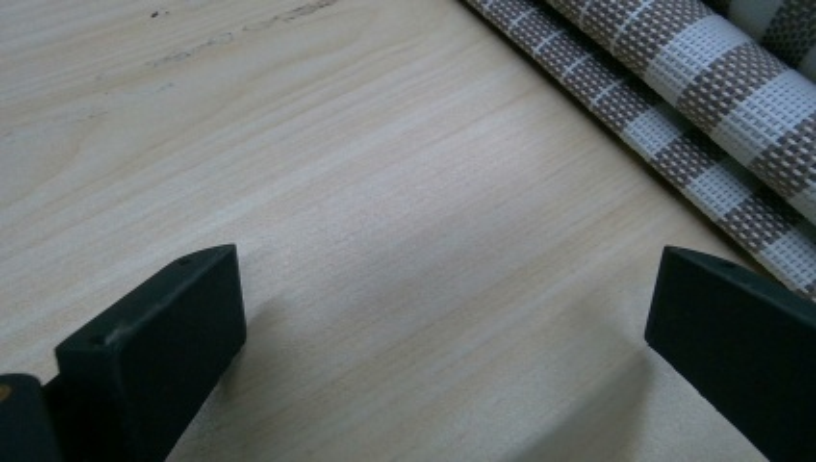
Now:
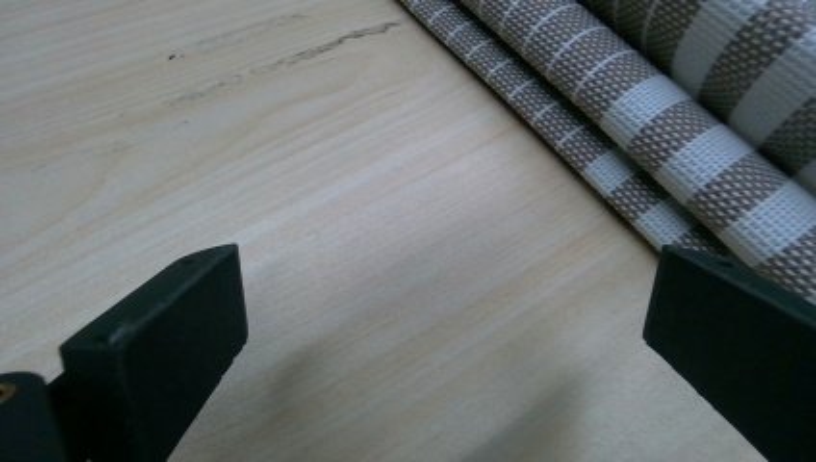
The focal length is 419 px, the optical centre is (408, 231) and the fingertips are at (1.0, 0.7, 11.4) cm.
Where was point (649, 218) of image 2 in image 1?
[702, 183]
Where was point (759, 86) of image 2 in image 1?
out of view
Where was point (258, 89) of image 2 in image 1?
[251, 48]
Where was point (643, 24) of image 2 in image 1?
out of view
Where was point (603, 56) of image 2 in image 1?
out of view
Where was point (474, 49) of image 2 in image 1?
out of view
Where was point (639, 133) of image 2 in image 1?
[694, 82]
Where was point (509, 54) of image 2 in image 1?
[533, 3]
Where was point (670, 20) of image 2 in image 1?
out of view
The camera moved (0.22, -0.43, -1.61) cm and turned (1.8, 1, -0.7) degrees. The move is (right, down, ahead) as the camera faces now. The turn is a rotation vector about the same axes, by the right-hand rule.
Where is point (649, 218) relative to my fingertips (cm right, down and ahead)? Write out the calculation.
In image 1: (702, 183)
Lens distortion: small
With the camera's turn undone = (702, 183) rotated by (-1.8, -1, 0.7) degrees = (691, 200)
Parallax in x = 691 - 649 = 42 px
Pixels from centre = 691 - 408 = 283 px
Depth = (focal length * move right - pixels from centre * move ahead) / parallax = (419 * 0.22 - 283 * (-1.61)) / 42 = (92.18 - (-455.63)) / 42 = 547.81 / 42 = 13.0 cm
Right of the camera = (x - centre x) * depth / focal length = (649 - 408) * 13.0 / 419 = 7.5 cm
Down from the camera = (y - centre y) * depth / focal length = (218 - 231) * 13.0 / 419 = -0.4 cm
Offset = (right, down, depth) - fingertips = (7.5, -0.4, 13.0) - (1.0, 0.7, 11.4) = (6.5, -1.1, 1.6) cm
Is that point where the fingertips would close? no
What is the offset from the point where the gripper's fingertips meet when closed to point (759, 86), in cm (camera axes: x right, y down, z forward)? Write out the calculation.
In image 1: out of view, so can't triangulate
Depth by eye: about 10.9 cm
Right of the camera = (x - centre x) * depth / focal length = (759 - 408) * 10.9 / 419 = 9.1 cm
Down from the camera = (y - centre y) * depth / focal length = (86 - 231) * 10.9 / 419 = -3.8 cm
Offset = (right, down, depth) - fingertips = (9.1, -3.8, 10.9) - (1.0, 0.7, 11.4) = (8.1, -4.5, -0.5) cm
Is that point where the fingertips would close? no
